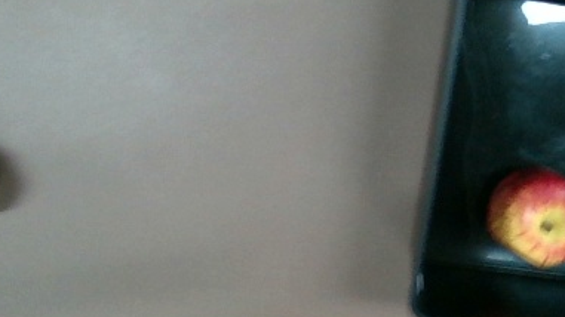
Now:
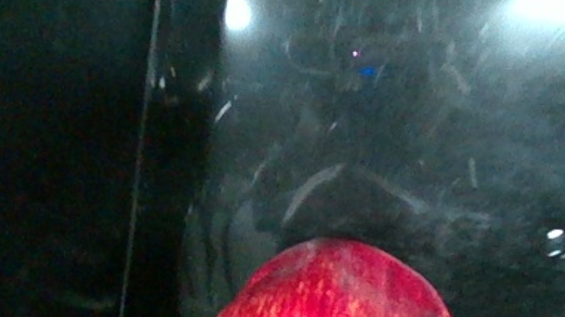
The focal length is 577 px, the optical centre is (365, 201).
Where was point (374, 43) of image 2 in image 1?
[538, 68]
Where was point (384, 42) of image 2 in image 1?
[542, 67]
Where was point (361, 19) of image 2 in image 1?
[532, 58]
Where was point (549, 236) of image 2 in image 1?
out of view
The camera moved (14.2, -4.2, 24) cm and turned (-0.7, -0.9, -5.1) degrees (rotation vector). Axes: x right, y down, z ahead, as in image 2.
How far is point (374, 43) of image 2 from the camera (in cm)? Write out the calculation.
Same point in image 1: (538, 68)
Lens distortion: small
Corrected for the turn = (538, 68) rotated by (0.7, 0.9, 5.1) degrees = (560, 76)
Parallax in x = 560 − 374 = 186 px
Pixels from centre = 560 − 365 = 195 px
Depth = (focal length × move right − pixels from centre × move ahead) / parallax = (577 × 14.2 − 195 × 24) / 186 = (8193.4 − 4680) / 186 = 3513.4 / 186 = 18.9 cm
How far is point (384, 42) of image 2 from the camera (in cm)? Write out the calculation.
Same point in image 1: (542, 67)
Lens distortion: small
Corrected for the turn = (542, 67) rotated by (0.7, 0.9, 5.1) degrees = (564, 76)
Parallax in x = 564 − 384 = 180 px
Pixels from centre = 564 − 365 = 199 px
Depth = (focal length × move right − pixels from centre × move ahead) / parallax = (577 × 14.2 − 199 × 24) / 180 = (8193.4 − 4776) / 180 = 3417.4 / 180 = 19.0 cm
